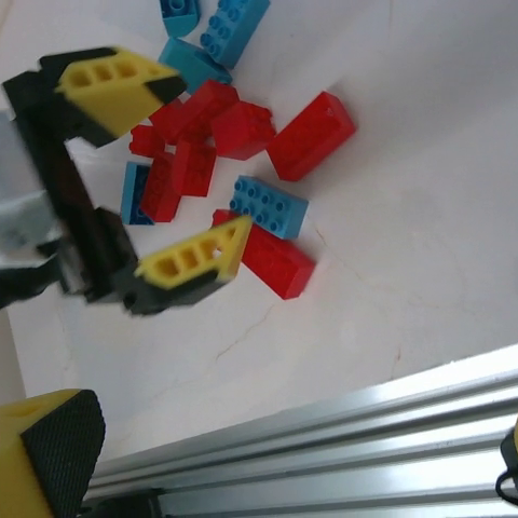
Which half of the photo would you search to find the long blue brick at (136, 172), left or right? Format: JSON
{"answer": "left"}
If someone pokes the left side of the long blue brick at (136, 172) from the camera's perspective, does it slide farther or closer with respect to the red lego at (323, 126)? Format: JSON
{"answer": "closer"}
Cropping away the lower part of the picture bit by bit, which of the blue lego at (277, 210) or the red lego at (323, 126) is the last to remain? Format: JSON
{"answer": "the red lego"}
